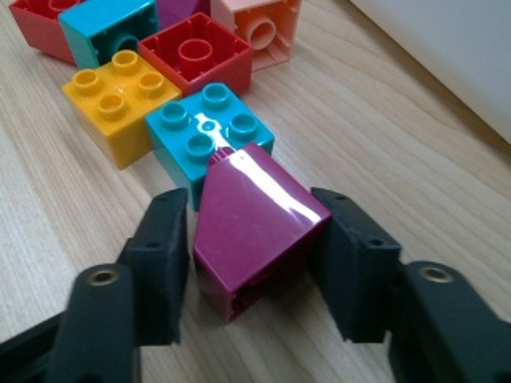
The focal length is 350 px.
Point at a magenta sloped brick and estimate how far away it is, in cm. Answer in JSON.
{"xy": [253, 229], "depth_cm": 7.3}
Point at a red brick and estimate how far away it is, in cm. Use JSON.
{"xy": [197, 51], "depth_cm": 13.5}
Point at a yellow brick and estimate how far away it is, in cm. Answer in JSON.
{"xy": [114, 99], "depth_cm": 11.6}
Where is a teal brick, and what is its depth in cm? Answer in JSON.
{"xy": [209, 126], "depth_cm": 11.2}
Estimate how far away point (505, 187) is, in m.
0.123
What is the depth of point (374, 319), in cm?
7.3
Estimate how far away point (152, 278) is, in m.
0.068
